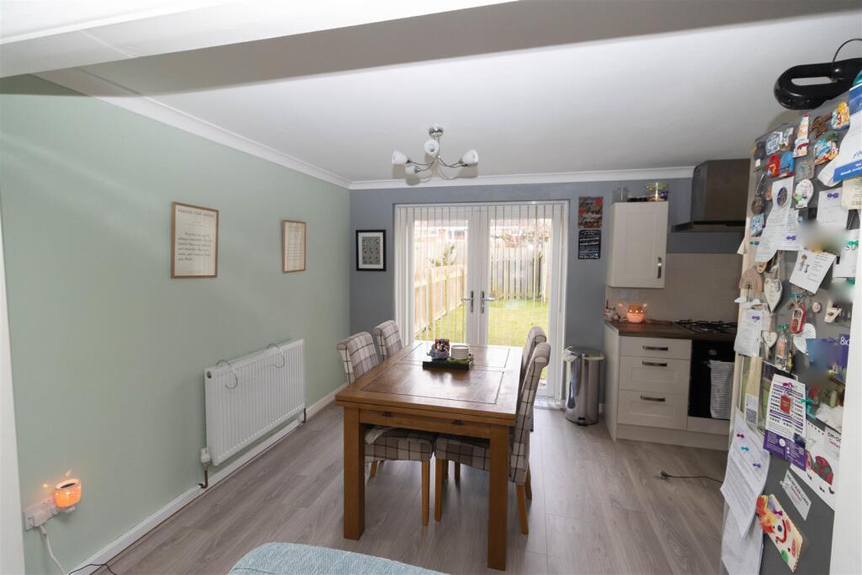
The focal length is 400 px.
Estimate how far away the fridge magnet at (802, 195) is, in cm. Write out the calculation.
Endpoints: (803, 179), (803, 208)
True span ≈ 8.0 cm
Span in the image = 208 − 179 = 29 px
Distance from the camera = focal length × true span / span in the image = 400 × 8.0 / 29 = 110.3 cm
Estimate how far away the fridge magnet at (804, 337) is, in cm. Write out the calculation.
Endpoints: (811, 323), (797, 350)
True span ≈ 8.0 cm
Span in the image = √((811 − 797)² + (350 − 323)²) = 30 px
Distance from the camera = focal length × true span / span in the image = 400 × 8.0 / 30 = 106.7 cm
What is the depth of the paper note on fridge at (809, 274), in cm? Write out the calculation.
Endpoints: (827, 252), (808, 292)
True span ≈ 11.6 cm
Span in the image = √((827 − 808)² + (292 − 252)²) = 44 px
Distance from the camera = focal length × true span / span in the image = 400 × 11.6 / 44 = 105.5 cm
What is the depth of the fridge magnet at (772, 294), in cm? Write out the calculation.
Endpoints: (772, 278), (772, 311)
True span ≈ 10.1 cm
Span in the image = 311 − 278 = 33 px
Distance from the camera = focal length × true span / span in the image = 400 × 10.1 / 33 = 122.4 cm
